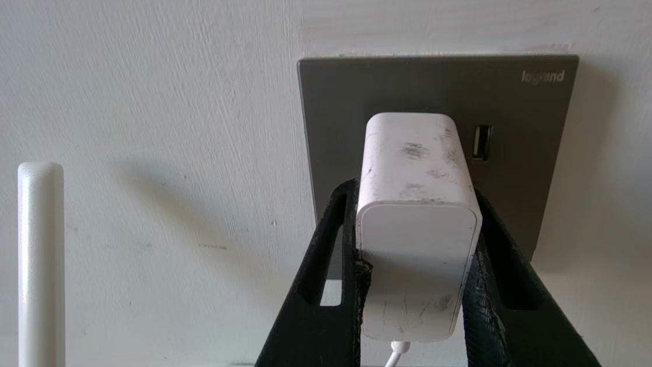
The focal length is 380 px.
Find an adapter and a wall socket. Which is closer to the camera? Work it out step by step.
Adapter: pixel (417, 228), depth ≈ 9.0 cm
Wall socket: pixel (525, 140), depth ≈ 12.3 cm
Compare the depths: 9.0 < 12.3
Answer: adapter
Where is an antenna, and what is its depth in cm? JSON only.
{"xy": [41, 286], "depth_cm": 13.3}
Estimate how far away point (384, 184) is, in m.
0.091
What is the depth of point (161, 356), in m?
0.199
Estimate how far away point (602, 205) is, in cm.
14.0
